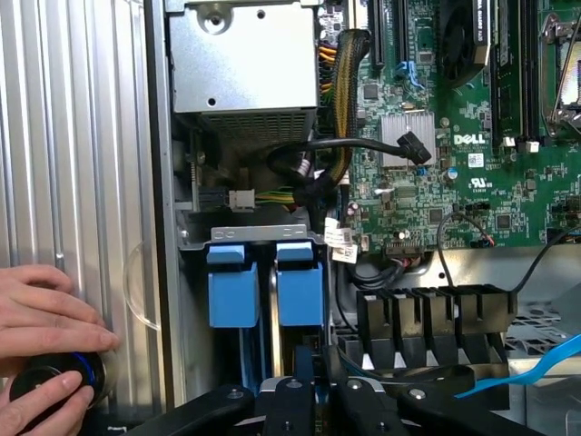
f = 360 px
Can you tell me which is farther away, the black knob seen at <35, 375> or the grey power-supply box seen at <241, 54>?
The black knob
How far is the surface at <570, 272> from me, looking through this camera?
About 324 mm
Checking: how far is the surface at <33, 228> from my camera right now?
About 329 mm
